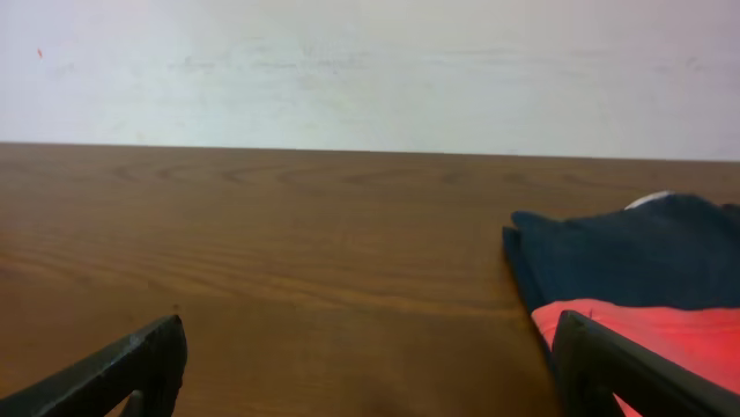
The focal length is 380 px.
Please indicate whether the gripper jaws are to the right or left of the coral-red cloth seen at column 692, row 337 in the image. -> left
To put the coral-red cloth seen at column 692, row 337 at the navy cloth seen at column 649, row 255, which way in the frame must it move? Answer with up or down. -> up
If the gripper moves 8.1 centimeters straight forward, do its fingertips overshoot the position level with the coral-red cloth seen at column 692, row 337? -> No
Which side of the gripper jaws is the navy cloth seen at column 649, row 255 on in the image, right or left? -> right
